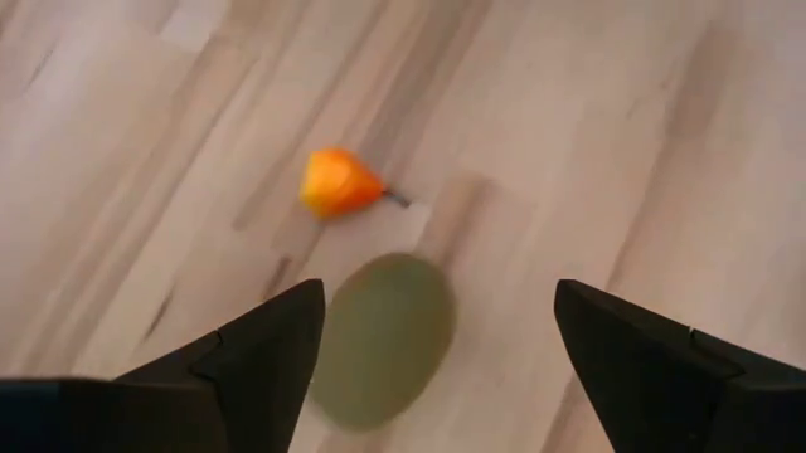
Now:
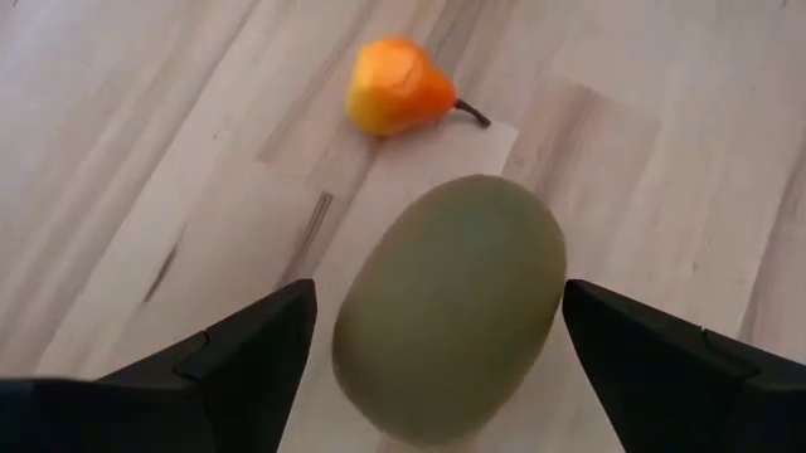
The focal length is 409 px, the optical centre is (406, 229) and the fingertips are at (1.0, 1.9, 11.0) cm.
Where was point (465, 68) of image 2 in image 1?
[395, 157]
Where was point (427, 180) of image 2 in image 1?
[363, 250]
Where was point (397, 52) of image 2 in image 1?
[336, 164]
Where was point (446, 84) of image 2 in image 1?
[375, 183]
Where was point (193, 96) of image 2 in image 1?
[178, 178]
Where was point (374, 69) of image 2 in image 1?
[319, 181]
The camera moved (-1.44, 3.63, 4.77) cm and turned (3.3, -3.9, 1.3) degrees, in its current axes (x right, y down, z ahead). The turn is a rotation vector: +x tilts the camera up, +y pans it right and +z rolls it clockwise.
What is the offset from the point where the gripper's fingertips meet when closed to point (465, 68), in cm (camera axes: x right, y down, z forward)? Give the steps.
Same point in image 1: (395, 157)
Lens distortion: small
Without the rotation = (395, 157) rotated by (-3.3, 3.9, -1.3) degrees = (421, 181)
Disparity in y = 181 - 68 = 113 px
Pixels from centre = 181 - 229 = -48 px
Depth = (focal length * move down - pixels from centre * move ahead) / disparity = (409 * 3.63 - (-48) * 4.77) / 113 = (1484.67 - (-228.96)) / 113 = 1713.63 / 113 = 15.2 cm
Right of the camera = (x - centre x) * depth / focal length = (465 - 406) * 15.2 / 409 = 2.2 cm
Down from the camera = (y - centre y) * depth / focal length = (68 - 229) * 15.2 / 409 = -6.0 cm
Offset = (right, down, depth) - fingertips = (2.2, -6.0, 15.2) - (1.0, 1.9, 11.0) = (1.2, -7.9, 4.2) cm
Between the fingers? no
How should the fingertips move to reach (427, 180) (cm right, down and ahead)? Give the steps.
Same point in image 1: (363, 250)
Lens distortion: small
Without the rotation = (363, 250) rotated by (-3.3, 3.9, -1.3) degrees = (392, 274)
Disparity in y = 274 - 180 = 94 px
Pixels from centre = 274 - 229 = 45 px
Depth = (focal length * move down - pixels from centre * move ahead) / disparity = (409 * 3.63 - 45 * 4.77) / 94 = (1484.67 - 214.65) / 94 = 1270.02 / 94 = 13.5 cm
Right of the camera = (x - centre x) * depth / focal length = (427 - 406) * 13.5 / 409 = 0.7 cm
Down from the camera = (y - centre y) * depth / focal length = (180 - 229) * 13.5 / 409 = -1.6 cm
Offset = (right, down, depth) - fingertips = (0.7, -1.6, 13.5) - (1.0, 1.9, 11.0) = (-0.3, -3.5, 2.5) cm
Between the fingers? no
